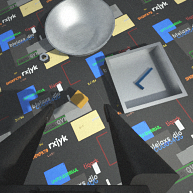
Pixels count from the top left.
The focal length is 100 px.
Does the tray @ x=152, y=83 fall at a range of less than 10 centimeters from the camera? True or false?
False.
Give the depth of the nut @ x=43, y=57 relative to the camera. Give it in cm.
22.7 centimeters.
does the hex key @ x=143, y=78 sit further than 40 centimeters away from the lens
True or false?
False.
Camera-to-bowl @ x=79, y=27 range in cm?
24.4 centimeters.
